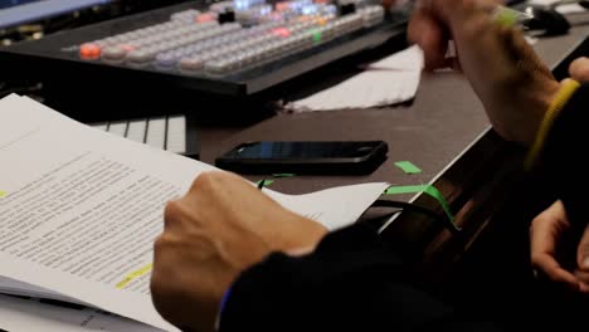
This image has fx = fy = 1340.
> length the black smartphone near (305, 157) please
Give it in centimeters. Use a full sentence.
The real-world length of the black smartphone near (305, 157) comes to approximately 12.6 cm.
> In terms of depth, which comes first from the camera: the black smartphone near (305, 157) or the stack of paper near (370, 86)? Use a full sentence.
Of the black smartphone near (305, 157) and the stack of paper near (370, 86), the one in front from the camera's view is the black smartphone.
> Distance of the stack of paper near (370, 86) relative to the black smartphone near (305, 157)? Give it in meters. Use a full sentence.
Measured point to point, the black smartphone near (305, 157) and the stack of paper near (370, 86) are 0.207 m apart.
